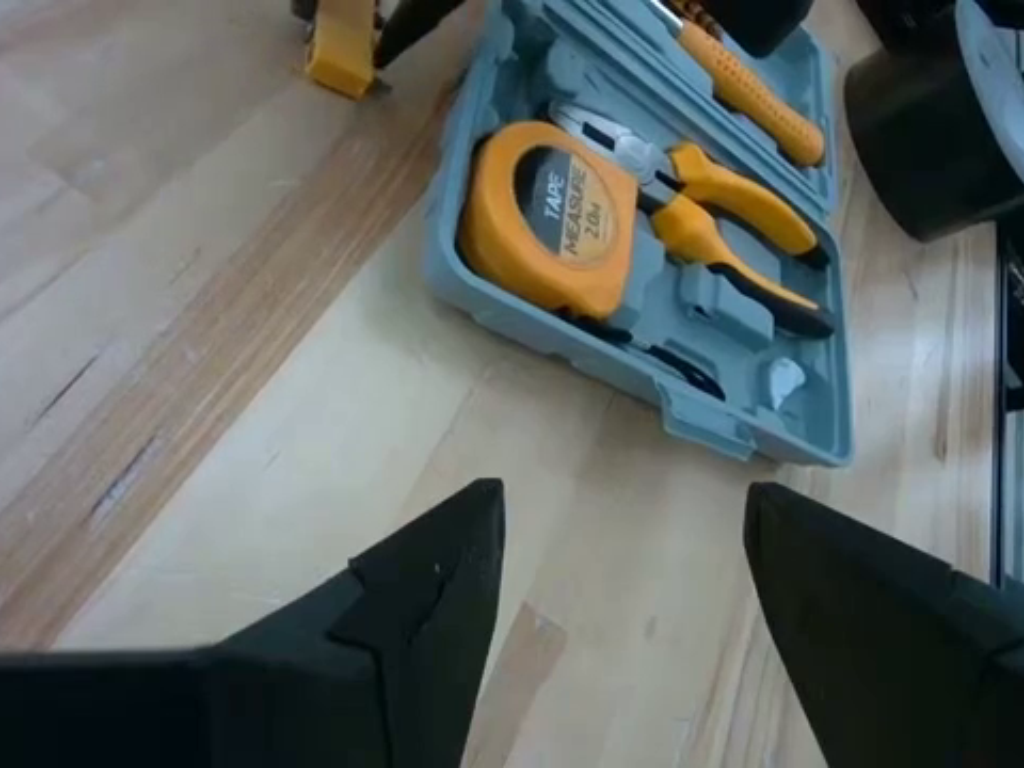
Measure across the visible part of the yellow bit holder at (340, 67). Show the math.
Physical size ≈ 1.8 cm
Edge pixels: (308, 47), (372, 50)
Apparent size = √((372 − 308)² + (50 − 47)²) = 64 px
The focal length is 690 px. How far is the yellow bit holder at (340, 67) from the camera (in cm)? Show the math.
Distance from the camera = focal length × physical size ÷ apparent size = 690 × 1.8 ÷ 64 = 19.4 cm
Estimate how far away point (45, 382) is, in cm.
14.1
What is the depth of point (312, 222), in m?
0.188
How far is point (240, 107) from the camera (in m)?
0.183
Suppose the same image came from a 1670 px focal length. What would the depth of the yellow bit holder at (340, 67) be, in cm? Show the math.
Distance from the camera = focal length × physical size ÷ apparent size = 1670 × 1.8 ÷ 64 = 47.0 cm
